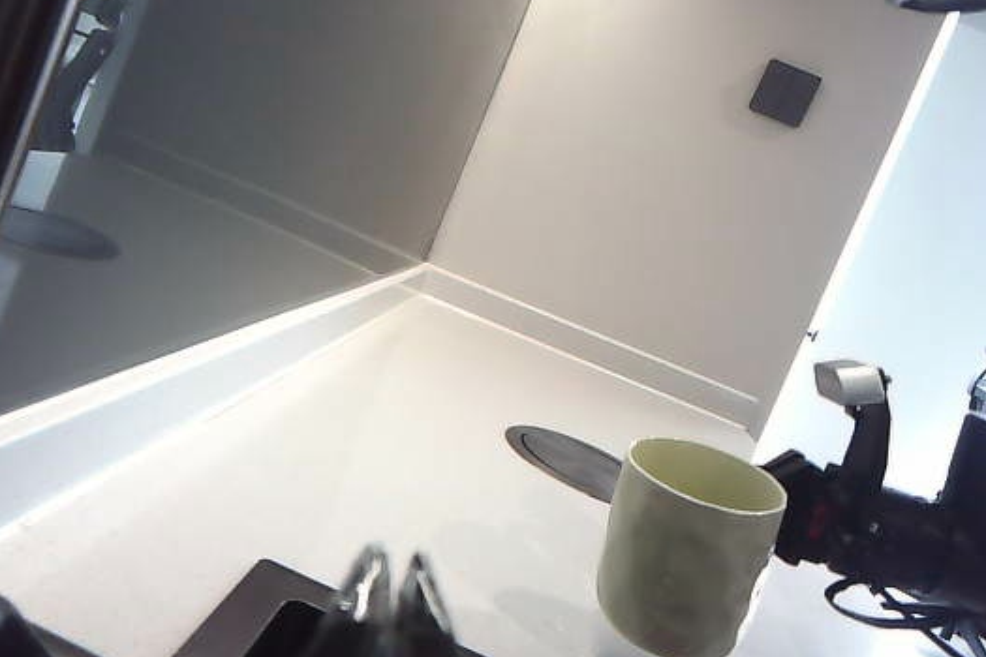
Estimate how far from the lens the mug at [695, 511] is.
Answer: 44.2 centimetres
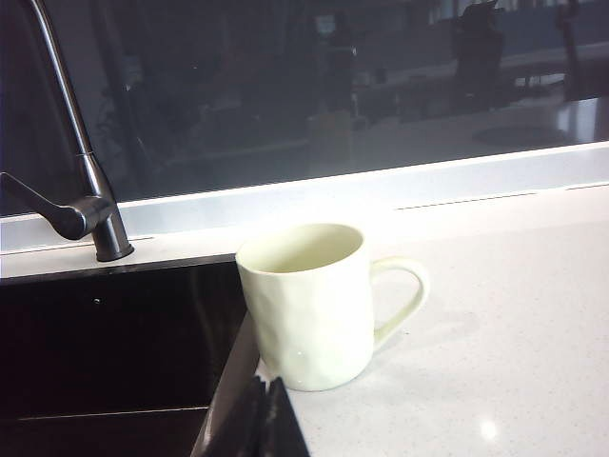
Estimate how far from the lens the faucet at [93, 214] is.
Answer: 53.4 centimetres
